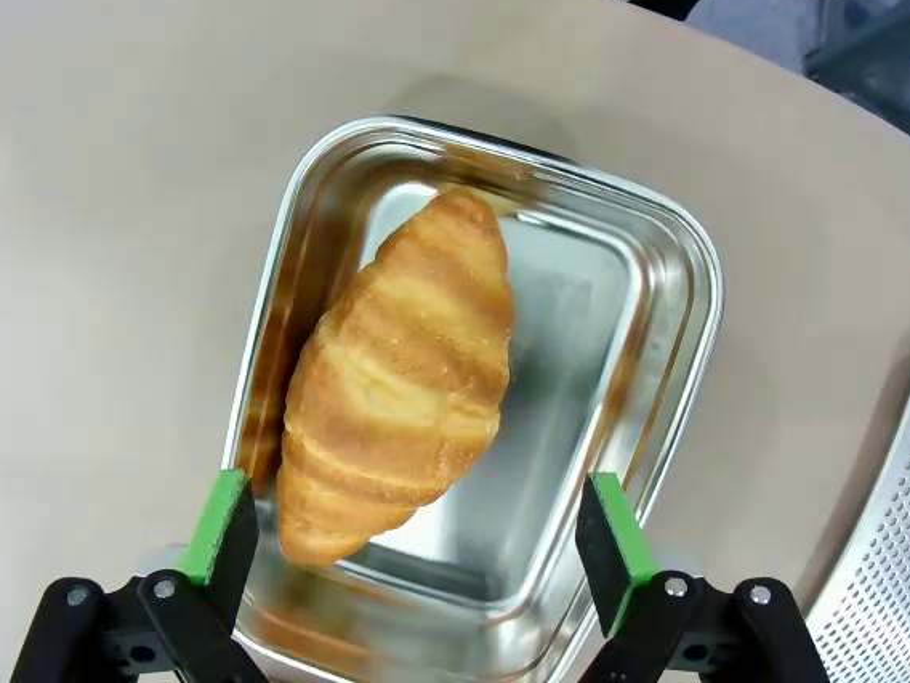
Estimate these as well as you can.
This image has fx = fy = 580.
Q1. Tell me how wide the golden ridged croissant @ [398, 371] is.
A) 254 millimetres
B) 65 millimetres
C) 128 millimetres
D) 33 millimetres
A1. B)

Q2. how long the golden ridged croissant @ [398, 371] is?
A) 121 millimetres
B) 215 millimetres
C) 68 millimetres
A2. A)

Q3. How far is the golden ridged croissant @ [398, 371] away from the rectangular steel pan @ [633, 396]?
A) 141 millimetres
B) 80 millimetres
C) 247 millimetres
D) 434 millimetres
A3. B)

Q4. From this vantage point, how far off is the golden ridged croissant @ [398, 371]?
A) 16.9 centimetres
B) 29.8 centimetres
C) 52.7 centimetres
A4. A)

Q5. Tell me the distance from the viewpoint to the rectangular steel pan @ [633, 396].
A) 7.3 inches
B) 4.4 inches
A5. A)

